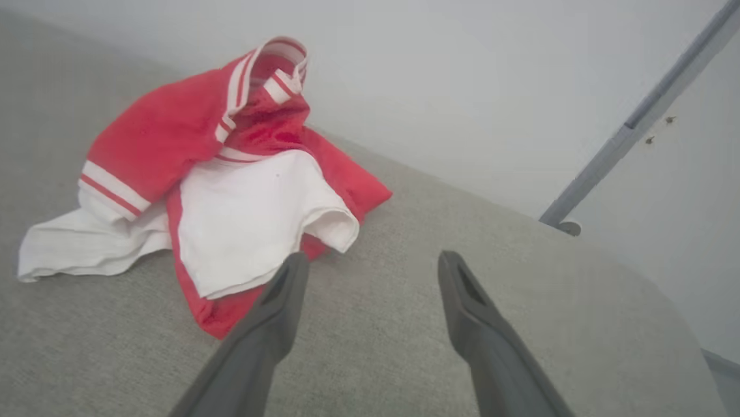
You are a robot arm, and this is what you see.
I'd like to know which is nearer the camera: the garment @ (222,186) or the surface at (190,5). The garment @ (222,186) is closest.
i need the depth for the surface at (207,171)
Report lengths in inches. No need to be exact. I'd estimate 9 in.
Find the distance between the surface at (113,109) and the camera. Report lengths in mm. I'd estimate 325 mm.
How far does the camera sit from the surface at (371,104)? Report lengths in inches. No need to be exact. Estimated at 21 in.
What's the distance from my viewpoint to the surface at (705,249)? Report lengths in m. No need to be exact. Depth: 0.57 m.
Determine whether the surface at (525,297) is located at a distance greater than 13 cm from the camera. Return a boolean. true
